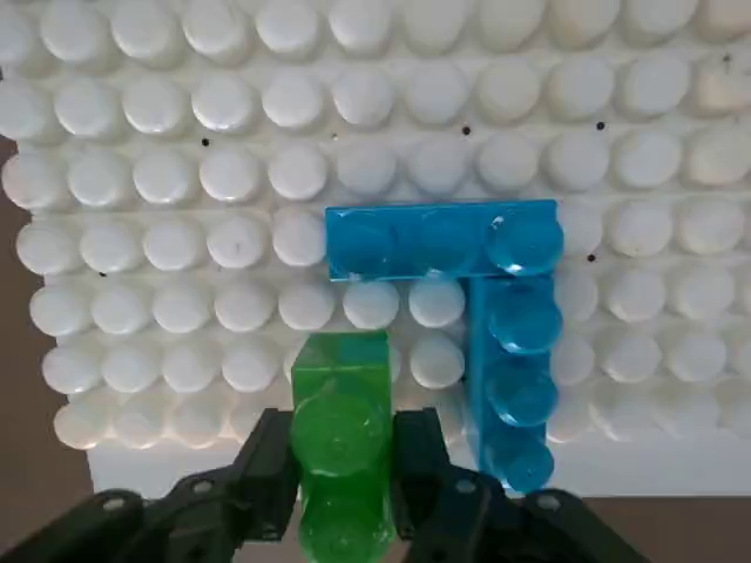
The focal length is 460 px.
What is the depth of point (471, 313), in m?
0.211
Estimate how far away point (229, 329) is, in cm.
22.2
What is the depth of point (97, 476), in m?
0.272
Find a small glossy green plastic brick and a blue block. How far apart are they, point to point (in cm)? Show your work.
Small glossy green plastic brick: pixel (340, 450), depth ~ 11.4 cm
Blue block: pixel (494, 237), depth ~ 17.8 cm
Difference in the image plane ~ 8.2 cm
Depth difference = 17.8 - 11.4 = 6.4 cm
Total distance = sqrt(difference in the image plane**2 + depth difference**2) = sqrt(8.2**2 + 6.4**2) = 10.4 cm
